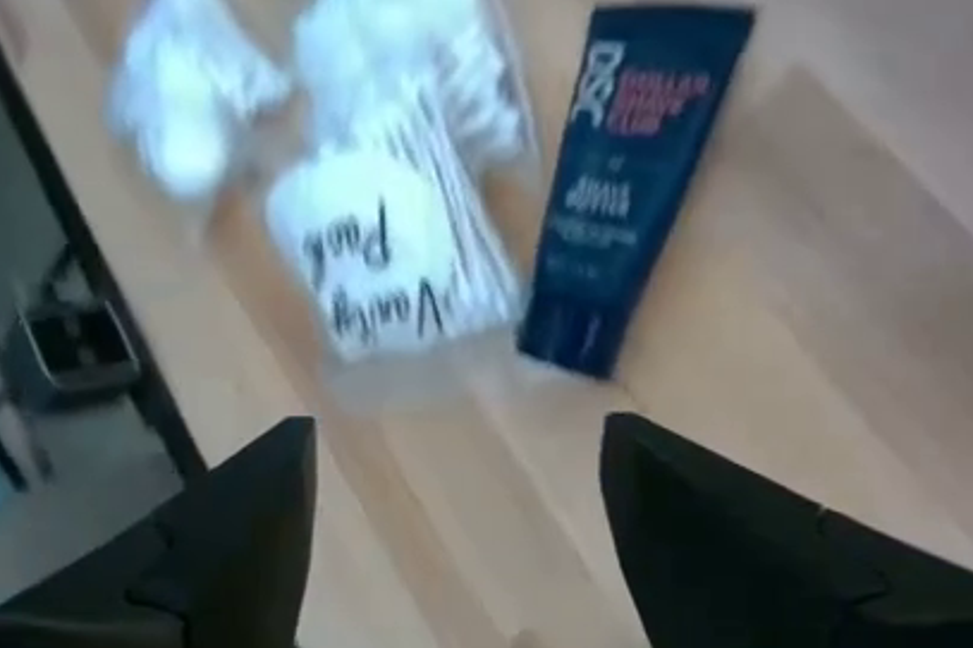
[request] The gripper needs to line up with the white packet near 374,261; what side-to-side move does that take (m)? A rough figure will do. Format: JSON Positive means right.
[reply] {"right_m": -0.02}
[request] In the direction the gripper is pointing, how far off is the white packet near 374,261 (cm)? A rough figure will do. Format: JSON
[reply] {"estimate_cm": 14}
